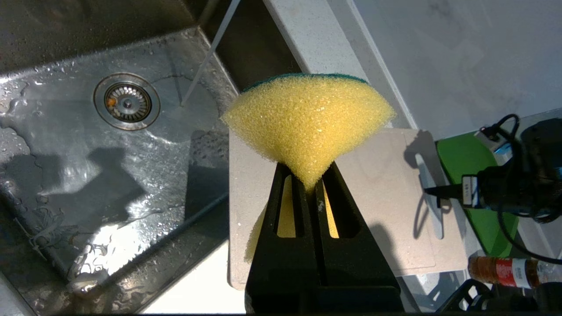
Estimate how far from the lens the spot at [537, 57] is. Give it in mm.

368

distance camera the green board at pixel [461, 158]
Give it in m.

0.654

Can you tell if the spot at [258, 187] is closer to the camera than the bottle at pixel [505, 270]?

yes

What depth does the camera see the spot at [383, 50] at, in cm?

48.3

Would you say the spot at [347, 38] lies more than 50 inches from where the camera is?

no

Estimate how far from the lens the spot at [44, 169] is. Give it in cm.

35.7

